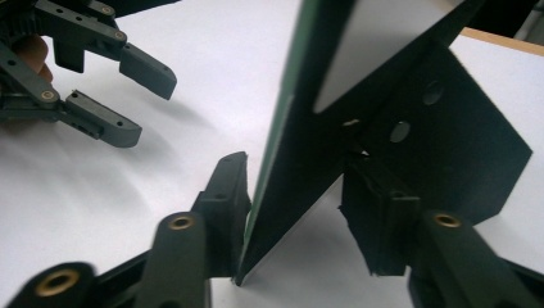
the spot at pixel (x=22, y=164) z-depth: 20.1 centimetres
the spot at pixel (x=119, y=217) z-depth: 17.2 centimetres
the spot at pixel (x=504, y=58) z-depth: 31.4 centimetres
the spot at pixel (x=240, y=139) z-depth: 22.2 centimetres
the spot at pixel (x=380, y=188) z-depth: 7.6 centimetres
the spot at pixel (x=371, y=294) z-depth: 14.0 centimetres
